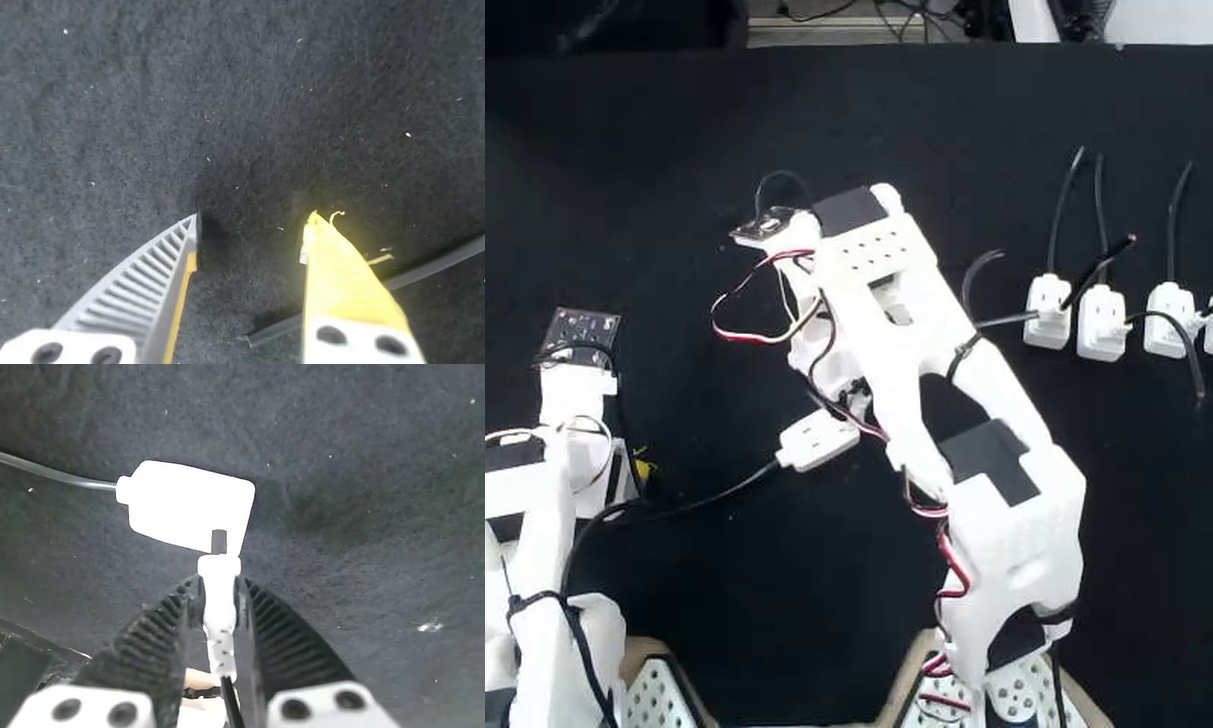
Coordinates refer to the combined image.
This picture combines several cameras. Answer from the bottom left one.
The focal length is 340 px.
Q: Guess how far the white outlet socket seen at 185,504 is from the lens.
A: 14.2 cm from the camera.
Q: From the camera, how far is the white two-prong plug seen at 220,614?
A: It's 11.9 cm away.
Q: Let me know how far beyond the surface at 111,428 the surface at 265,583 sits along the viewing direction.
A: 4.5 cm farther.
